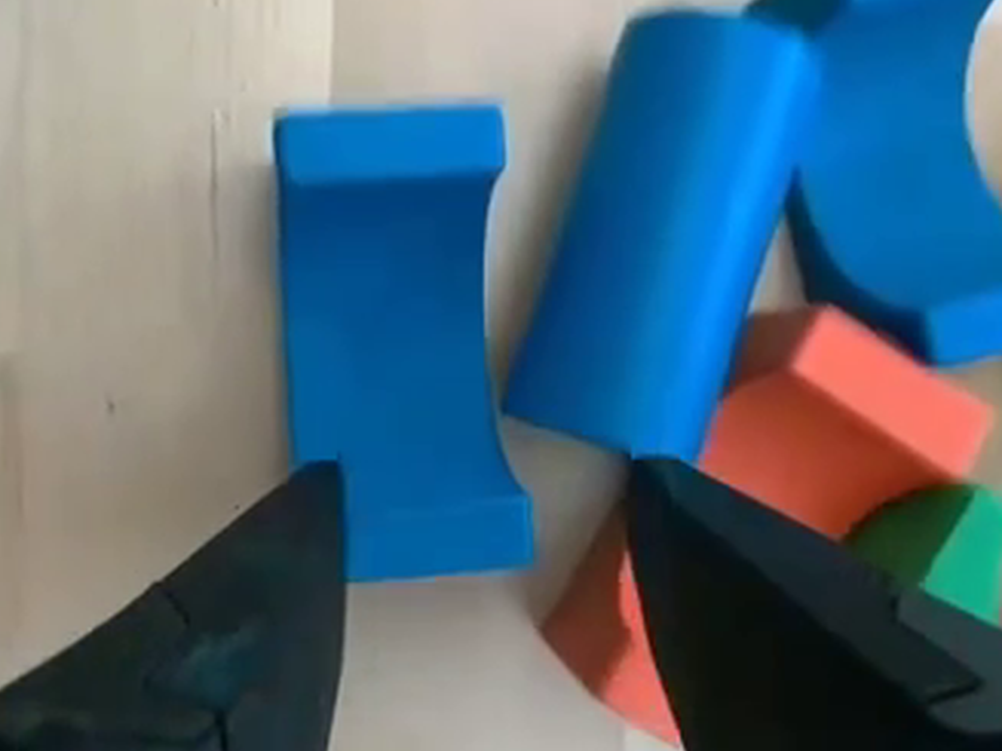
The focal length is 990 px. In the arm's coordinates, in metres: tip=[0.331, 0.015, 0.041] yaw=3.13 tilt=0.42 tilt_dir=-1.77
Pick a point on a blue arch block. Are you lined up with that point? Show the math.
Blue arch block: at (393, 332)
Going straight down, the gripper lands at: (443, 501)
Offset right in the image ≈ -0.006 m
Offset up in the image ≈ 0.023 m
Image right, in the arm's axes = (cos(yaw), sin(yaw)) = (cos(3.13), sin(3.13)) = (-1.000, 0.012)
Image up, in the arm's axes = (-sin(yaw), cos(yaw)) = (-0.012, -1.000)
Move = offset right × image right + offset up × image up = -0.006 × (-1.000, 0.012) + 0.023 × (-0.012, -1.000) = (0.006, -0.023) m
New position = tip + move = (0.331, 0.015) + (0.006, -0.023) = (0.337, -0.008) m
Length of the move = √(0.006² + (-0.023)²) = 0.024 m
Lined up (within 0.02 m)? 0.024 ≥ 0.02, so no
